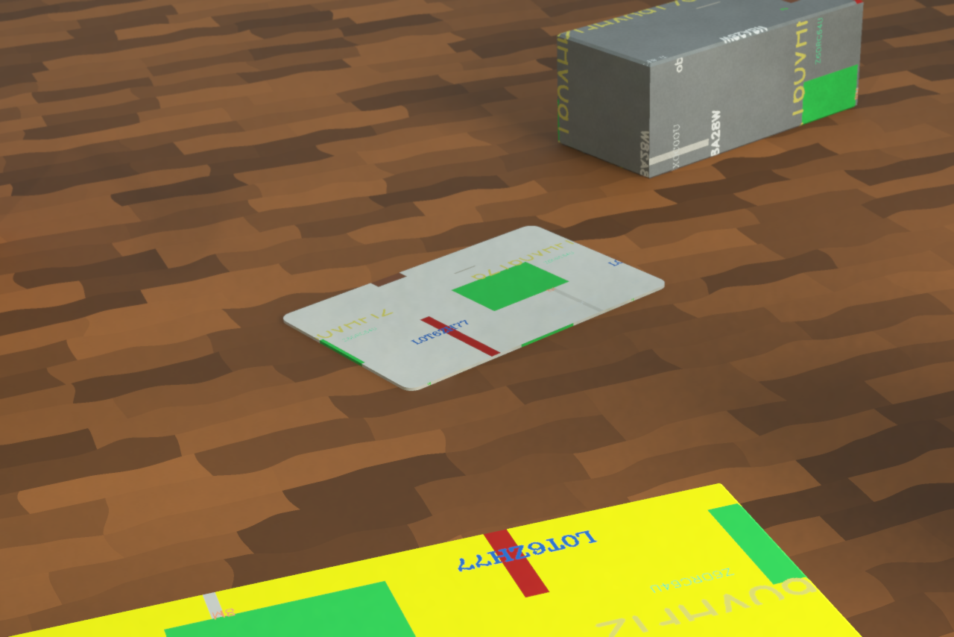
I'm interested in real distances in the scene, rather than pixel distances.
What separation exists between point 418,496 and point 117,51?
1.097 ft

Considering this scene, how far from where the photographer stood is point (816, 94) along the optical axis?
594 millimetres

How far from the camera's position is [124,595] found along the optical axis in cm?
37.2

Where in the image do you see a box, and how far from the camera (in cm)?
[703, 77], 55.9 cm

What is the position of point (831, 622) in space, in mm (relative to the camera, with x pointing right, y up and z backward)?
(48, -41, -255)

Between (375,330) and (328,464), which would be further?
(375,330)

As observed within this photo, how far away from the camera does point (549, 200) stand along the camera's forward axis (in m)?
0.547

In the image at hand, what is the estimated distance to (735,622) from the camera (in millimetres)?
256

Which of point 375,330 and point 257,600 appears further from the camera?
point 375,330

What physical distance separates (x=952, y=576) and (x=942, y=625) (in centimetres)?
1.7

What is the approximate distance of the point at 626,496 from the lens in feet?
1.311

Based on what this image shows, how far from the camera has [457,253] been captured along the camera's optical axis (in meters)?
0.513

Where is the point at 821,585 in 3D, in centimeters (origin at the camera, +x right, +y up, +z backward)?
(6.7, -5.2, -36.8)

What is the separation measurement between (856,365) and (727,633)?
0.206 m

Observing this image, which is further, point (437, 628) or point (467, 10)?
point (467, 10)

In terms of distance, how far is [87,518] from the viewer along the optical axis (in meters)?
0.398

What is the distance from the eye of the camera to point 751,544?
0.273 meters

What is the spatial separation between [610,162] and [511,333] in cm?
11.8
